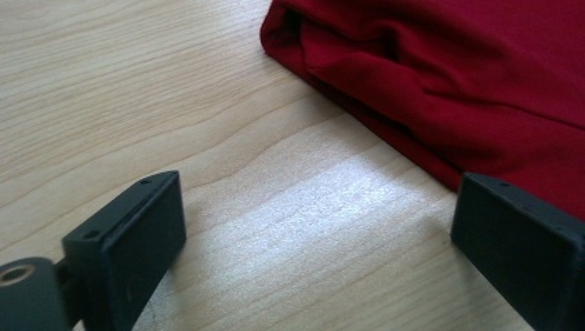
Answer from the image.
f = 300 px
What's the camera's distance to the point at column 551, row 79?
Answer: 0.109 m
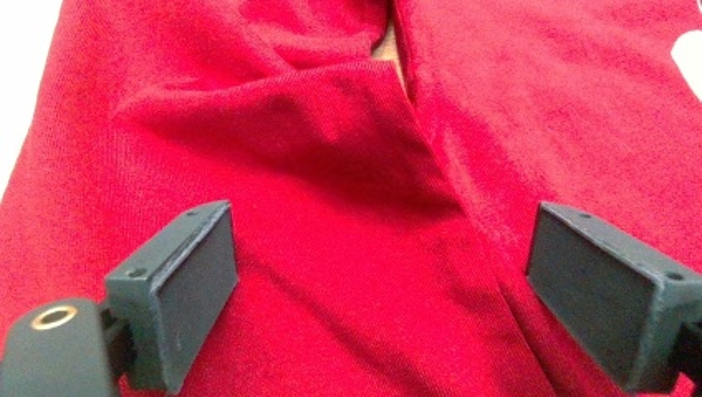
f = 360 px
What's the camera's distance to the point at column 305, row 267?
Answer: 0.090 m
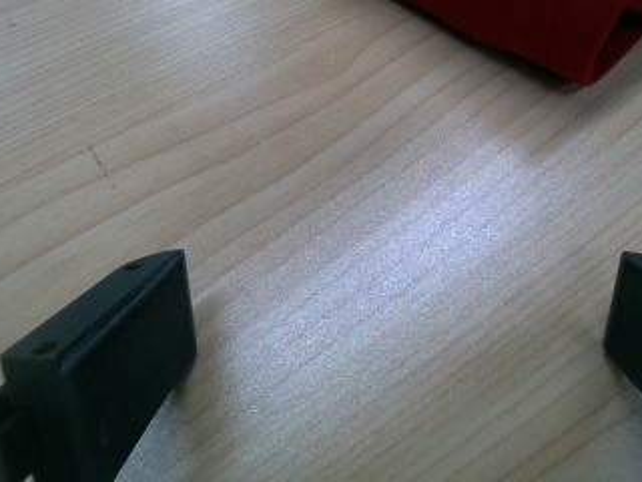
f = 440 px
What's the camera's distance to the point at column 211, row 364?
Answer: 0.098 m
